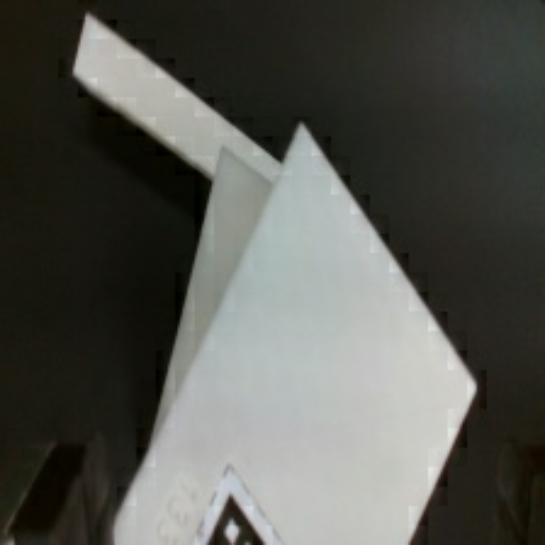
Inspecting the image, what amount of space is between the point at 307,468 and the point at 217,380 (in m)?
0.026

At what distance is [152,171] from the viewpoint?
0.817 ft

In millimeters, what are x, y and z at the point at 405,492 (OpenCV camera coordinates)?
(33, 33, 99)

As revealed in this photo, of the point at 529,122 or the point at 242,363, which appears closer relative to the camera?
the point at 242,363

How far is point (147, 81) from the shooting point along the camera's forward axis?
0.712ft

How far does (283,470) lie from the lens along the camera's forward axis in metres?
0.096

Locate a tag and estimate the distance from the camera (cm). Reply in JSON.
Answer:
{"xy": [244, 517], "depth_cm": 9.5}

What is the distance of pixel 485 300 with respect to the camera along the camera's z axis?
295 mm

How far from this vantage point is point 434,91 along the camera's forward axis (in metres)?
0.283

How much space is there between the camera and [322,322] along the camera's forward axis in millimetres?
96

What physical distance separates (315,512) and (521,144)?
0.925ft

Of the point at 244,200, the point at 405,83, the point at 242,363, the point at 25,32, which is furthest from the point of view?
the point at 405,83

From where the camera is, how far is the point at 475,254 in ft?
0.960

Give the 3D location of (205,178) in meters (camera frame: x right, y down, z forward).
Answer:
(-0.047, -0.033, 0.255)

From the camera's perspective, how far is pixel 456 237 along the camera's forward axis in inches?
11.38

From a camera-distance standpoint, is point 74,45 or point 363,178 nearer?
point 74,45

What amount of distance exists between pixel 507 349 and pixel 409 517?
0.247m

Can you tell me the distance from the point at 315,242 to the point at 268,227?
0.039 feet
